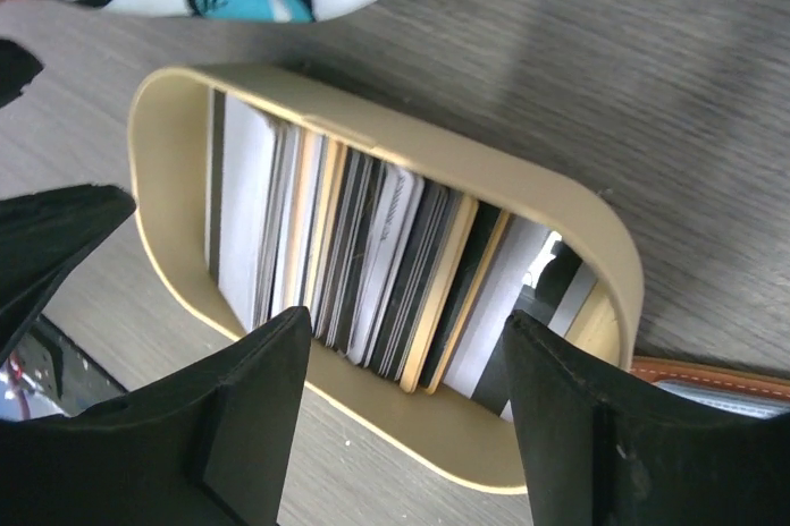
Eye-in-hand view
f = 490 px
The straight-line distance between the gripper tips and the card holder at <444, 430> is 5 cm.
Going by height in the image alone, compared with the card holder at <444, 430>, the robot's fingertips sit higher.
